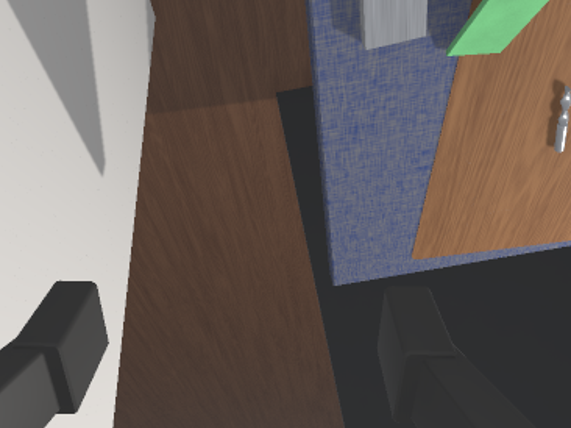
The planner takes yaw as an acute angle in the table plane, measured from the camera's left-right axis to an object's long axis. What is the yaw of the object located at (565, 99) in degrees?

~73 degrees

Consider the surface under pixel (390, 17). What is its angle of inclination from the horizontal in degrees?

~0 degrees

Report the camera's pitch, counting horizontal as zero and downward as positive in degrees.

~43 degrees

